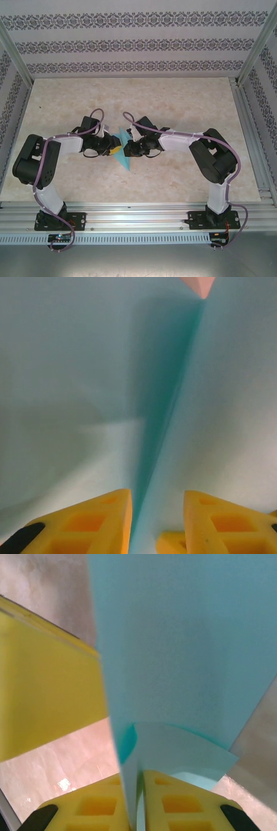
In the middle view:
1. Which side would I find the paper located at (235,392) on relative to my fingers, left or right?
The answer is right.
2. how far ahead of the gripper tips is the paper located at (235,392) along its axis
1.2 centimeters forward.
